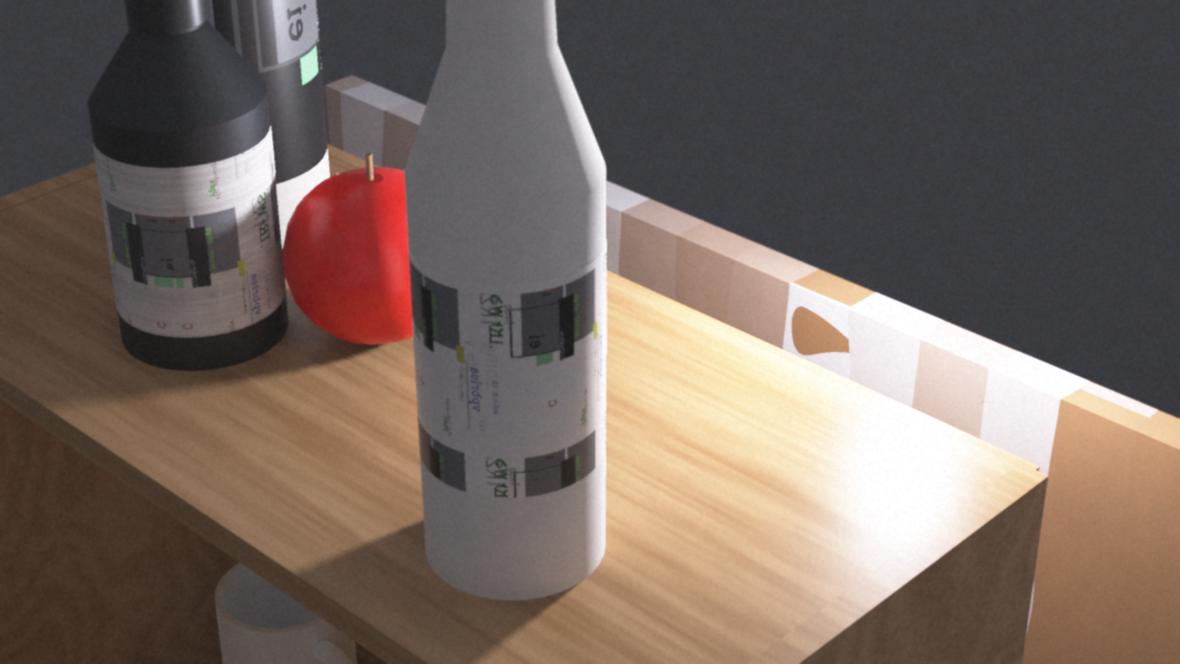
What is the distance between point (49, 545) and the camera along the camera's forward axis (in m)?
0.952

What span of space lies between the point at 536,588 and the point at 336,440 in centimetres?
11.9

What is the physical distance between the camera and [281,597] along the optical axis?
1.028m

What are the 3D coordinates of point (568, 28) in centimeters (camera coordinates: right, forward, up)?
(-4.7, 420.5, 65.5)

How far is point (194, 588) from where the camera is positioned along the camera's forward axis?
1.036 metres

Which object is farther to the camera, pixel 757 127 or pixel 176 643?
pixel 757 127

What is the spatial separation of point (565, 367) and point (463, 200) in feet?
0.210

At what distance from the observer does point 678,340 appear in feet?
2.511

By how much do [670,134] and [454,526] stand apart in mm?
3151

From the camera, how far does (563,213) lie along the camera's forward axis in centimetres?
56.1

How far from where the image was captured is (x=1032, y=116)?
3796 millimetres

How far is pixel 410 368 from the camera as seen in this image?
74.8 centimetres

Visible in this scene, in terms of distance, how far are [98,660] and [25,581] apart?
0.247 ft

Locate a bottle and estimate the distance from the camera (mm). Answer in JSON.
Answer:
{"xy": [188, 193], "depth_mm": 709}

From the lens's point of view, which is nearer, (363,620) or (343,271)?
(363,620)

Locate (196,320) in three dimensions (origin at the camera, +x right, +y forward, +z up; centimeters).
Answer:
(-14.8, 73.6, 0.4)

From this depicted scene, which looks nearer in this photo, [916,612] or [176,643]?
[916,612]

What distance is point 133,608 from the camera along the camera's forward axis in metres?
1.008
